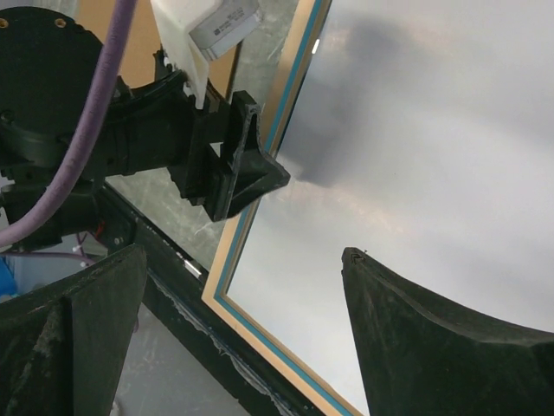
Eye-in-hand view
Question: Distance between the spot at pixel (202, 123) and the spot at pixel (285, 145) please
[millimetres] Tell me briefly.
Answer: Roughly 132 mm in a straight line.

Question: does the spot at pixel (401, 319) sit further than 40 mm away from the lens
Answer yes or no.
Answer: yes

Question: How much distance separates the camera from the spot at pixel (468, 248) in millimetres? Tell me briefly.
Answer: 283 mm or so.

Question: Say the depth of the spot at pixel (285, 145). [millimetres] Tell me briefly.
Answer: About 358 mm.

Question: Quick one: depth of the spot at pixel (263, 313) in millimetres? Tell me briefly.
Answer: It's roughly 410 mm from the lens.

